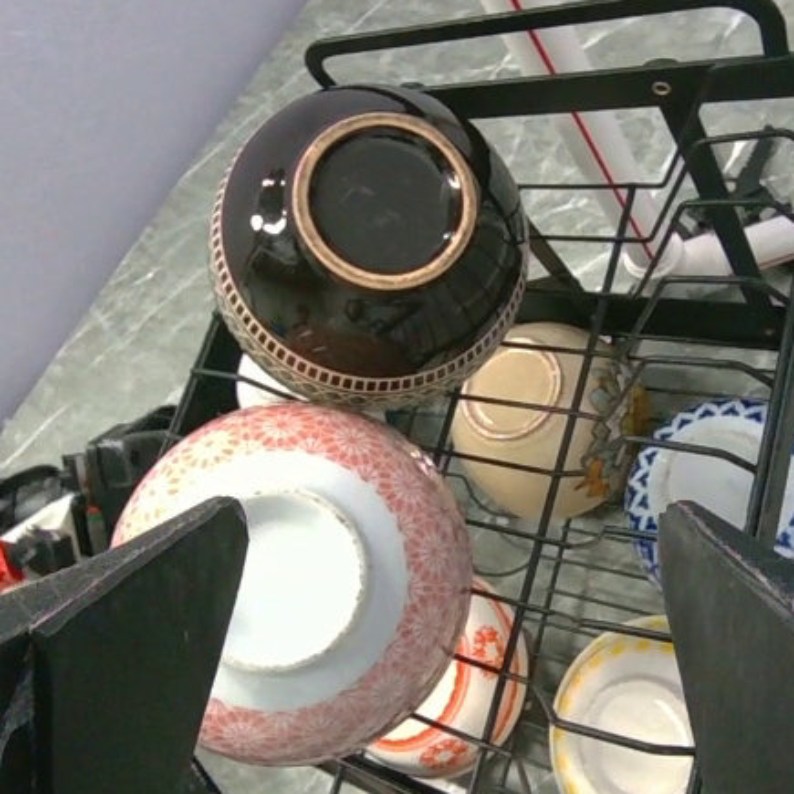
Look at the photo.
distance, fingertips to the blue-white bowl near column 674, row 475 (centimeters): 24
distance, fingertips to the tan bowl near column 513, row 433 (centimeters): 26
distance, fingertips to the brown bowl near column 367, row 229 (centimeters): 11
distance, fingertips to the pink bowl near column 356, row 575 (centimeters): 7
